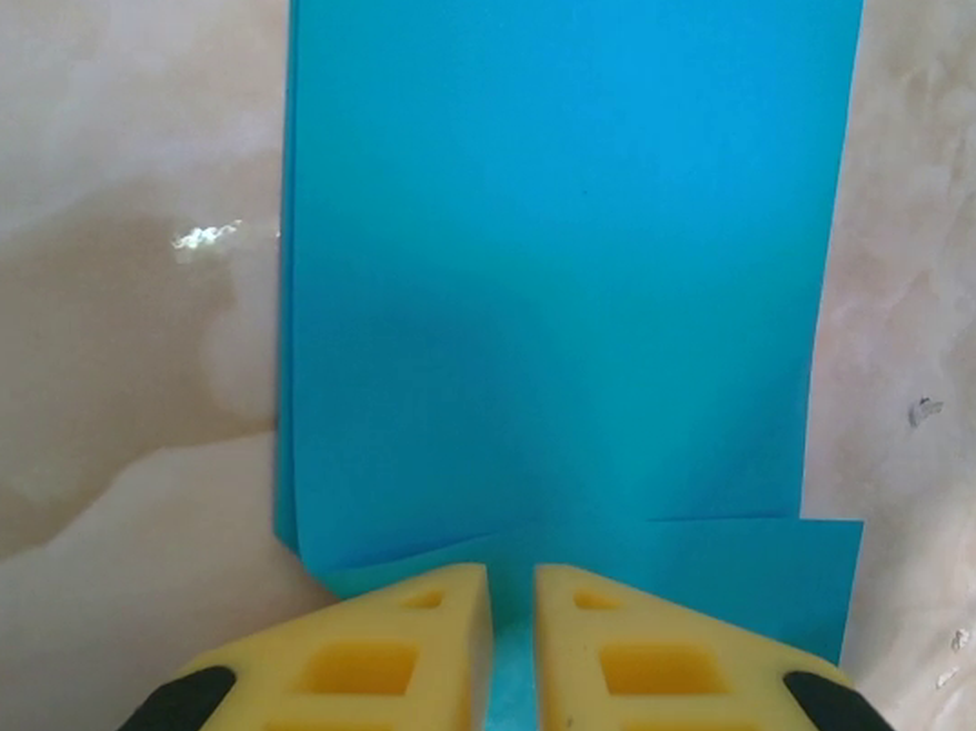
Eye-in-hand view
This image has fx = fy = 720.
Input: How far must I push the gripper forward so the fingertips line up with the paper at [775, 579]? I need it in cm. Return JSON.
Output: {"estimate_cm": 2.9}
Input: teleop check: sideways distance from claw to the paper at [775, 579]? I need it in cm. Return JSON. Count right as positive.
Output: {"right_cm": 4.9}
